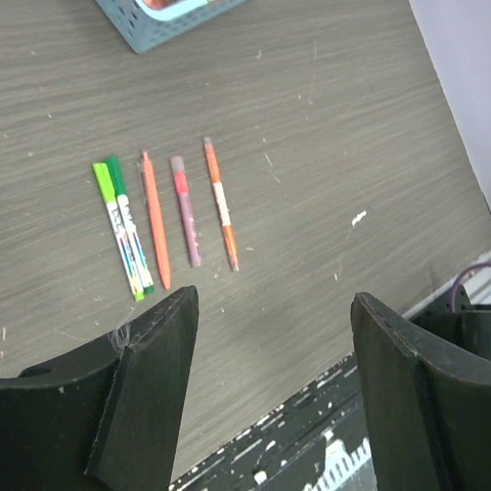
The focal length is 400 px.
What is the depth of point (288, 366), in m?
0.468
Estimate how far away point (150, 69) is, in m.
0.433
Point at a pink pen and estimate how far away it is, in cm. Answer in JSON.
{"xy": [177, 161], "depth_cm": 42.7}
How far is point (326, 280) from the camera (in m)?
0.509
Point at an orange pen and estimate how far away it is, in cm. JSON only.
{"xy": [213, 169], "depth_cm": 44.7}
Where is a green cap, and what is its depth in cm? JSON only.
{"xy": [99, 168], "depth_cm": 38.6}
